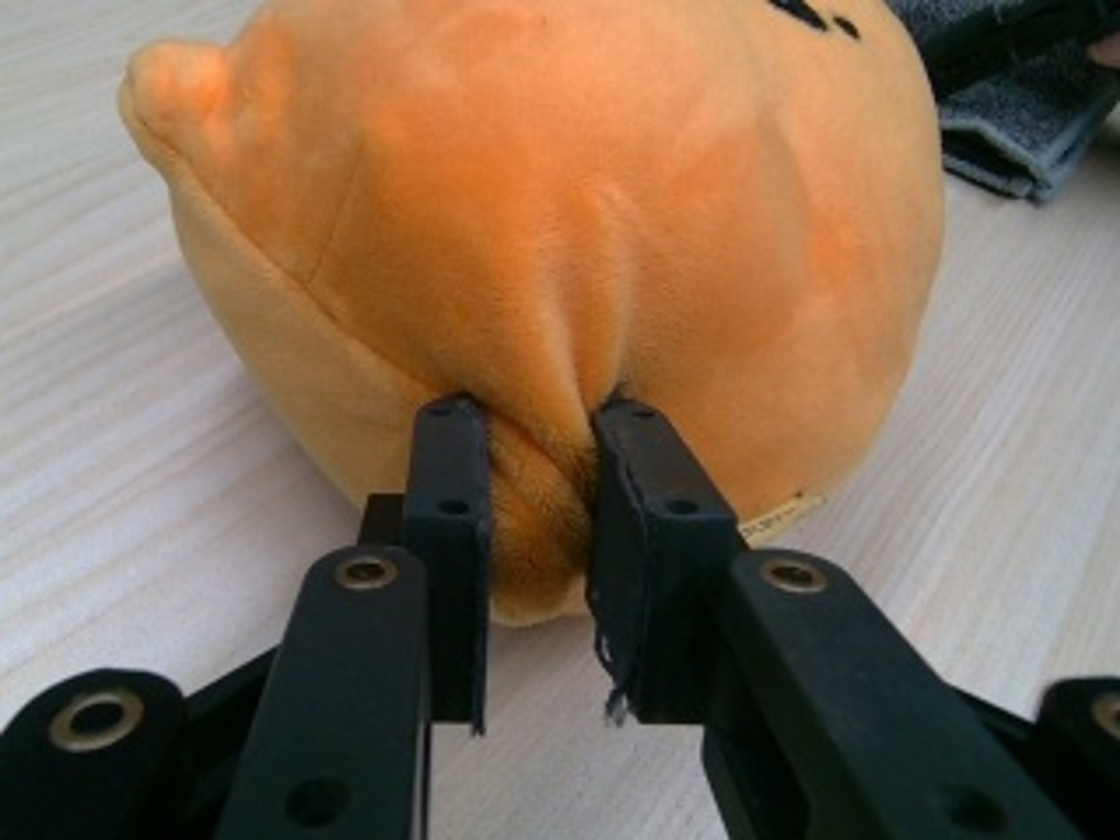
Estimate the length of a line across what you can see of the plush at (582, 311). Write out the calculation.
True size ≈ 11.6 cm
Endpoints: (215, 311), (922, 311)
Apparent size = 922 - 215 = 707 px
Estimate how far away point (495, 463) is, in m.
0.10
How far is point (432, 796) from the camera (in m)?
0.13
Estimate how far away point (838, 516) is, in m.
0.18
